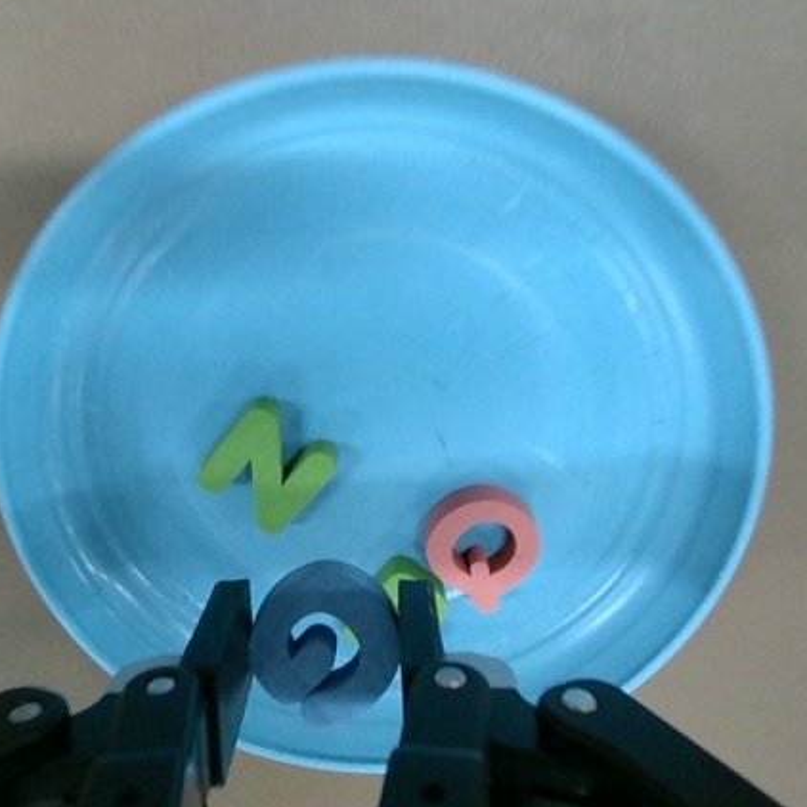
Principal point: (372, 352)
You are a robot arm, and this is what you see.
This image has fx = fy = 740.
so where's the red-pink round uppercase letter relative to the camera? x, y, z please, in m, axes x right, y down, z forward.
(0.033, 0.064, 0.213)
